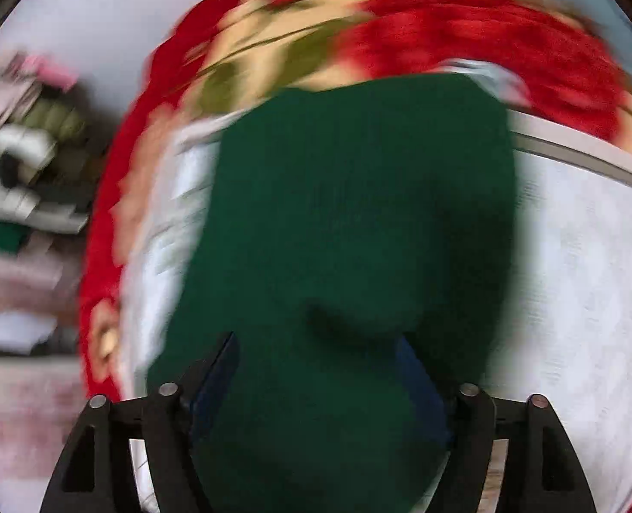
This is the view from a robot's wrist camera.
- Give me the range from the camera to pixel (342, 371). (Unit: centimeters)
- 14.8 cm
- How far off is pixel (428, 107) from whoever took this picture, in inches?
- 6.4 in
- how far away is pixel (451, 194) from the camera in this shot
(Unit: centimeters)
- 14.6 cm
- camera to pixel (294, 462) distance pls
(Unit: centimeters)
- 14.1 cm
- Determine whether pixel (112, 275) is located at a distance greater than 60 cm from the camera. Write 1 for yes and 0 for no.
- 0
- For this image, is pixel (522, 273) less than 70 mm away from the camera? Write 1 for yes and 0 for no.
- 0
